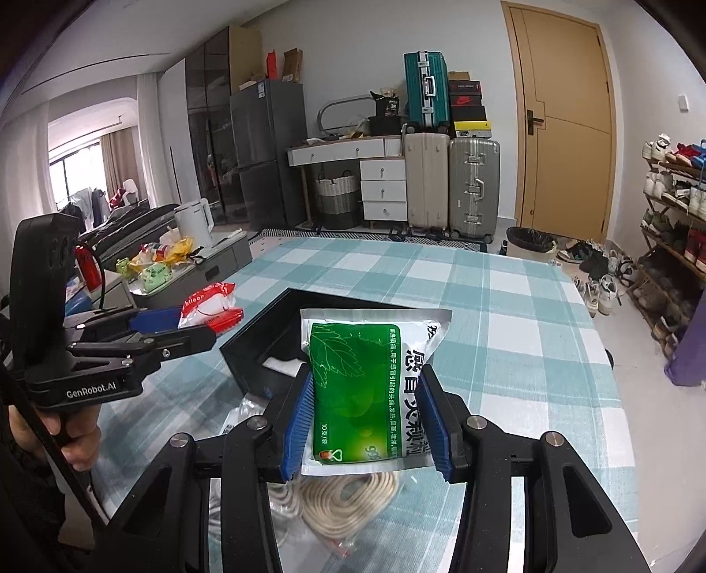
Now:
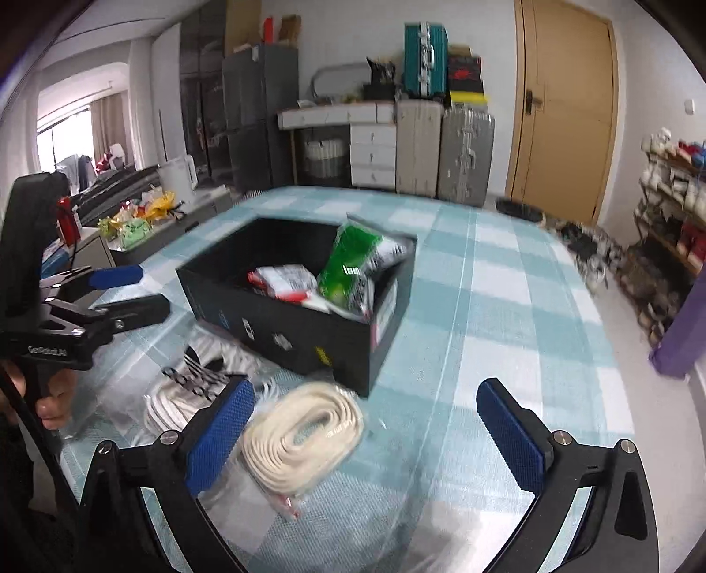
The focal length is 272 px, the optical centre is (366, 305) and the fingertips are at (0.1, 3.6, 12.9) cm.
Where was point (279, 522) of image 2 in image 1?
[333, 560]
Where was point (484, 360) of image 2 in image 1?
[499, 415]
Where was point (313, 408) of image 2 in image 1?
[356, 472]
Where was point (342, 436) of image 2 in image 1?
[382, 492]
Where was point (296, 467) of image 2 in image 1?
[345, 517]
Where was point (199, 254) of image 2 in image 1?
[238, 333]
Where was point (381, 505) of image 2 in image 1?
[415, 542]
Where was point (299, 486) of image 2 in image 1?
[348, 532]
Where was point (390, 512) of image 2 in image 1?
[422, 547]
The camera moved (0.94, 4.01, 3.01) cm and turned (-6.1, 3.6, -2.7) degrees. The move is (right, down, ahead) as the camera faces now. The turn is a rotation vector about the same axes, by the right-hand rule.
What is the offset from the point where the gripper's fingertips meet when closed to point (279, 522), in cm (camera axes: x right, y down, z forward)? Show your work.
Match in image 1: (333, 560)
Lens distortion: too large to triangulate
Depth ~ 11.4 cm
Right of the camera ~ -5.1 cm
Down from the camera ~ 12.7 cm
Offset = (right, down, depth) - fingertips = (-5.1, 12.7, 11.4) - (0.1, 3.6, 12.9) = (-5.2, 9.1, -1.5) cm
Is that point where the fingertips would close? no
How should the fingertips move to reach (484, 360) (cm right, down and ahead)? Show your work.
Match in image 1: (499, 415)
Lens distortion: too large to triangulate
Depth ~ 21.2 cm
Right of the camera ~ 10.0 cm
Down from the camera ~ 4.7 cm
Offset = (right, down, depth) - fingertips = (10.0, 4.7, 21.2) - (0.1, 3.6, 12.9) = (9.9, 1.1, 8.3) cm
Is that point where the fingertips would close? no
